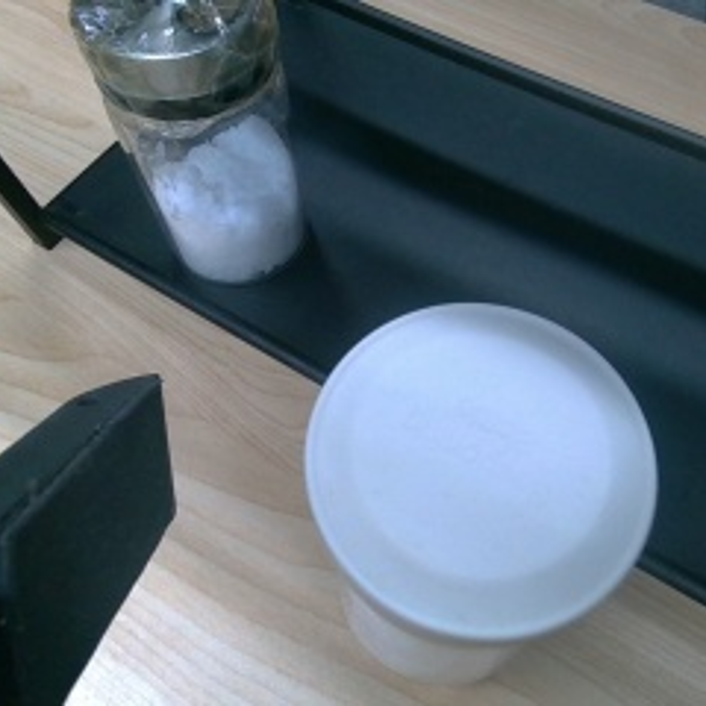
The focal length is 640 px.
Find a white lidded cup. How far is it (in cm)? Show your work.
Position in the image: (480, 478)
Edge pixels: (426, 310), (535, 637)
Size in the image = sqrt((535 - 426)^2 + (637 - 310)^2) = 345 px
Real size: about 6.2 cm
Distance from the camera = focal length * real size / size in the image = 640 * 6.2 / 345 = 11.5 cm
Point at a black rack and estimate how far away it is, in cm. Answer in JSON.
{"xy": [680, 222], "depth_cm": 31.7}
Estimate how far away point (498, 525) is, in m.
0.108
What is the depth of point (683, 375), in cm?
27.8
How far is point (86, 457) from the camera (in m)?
0.069
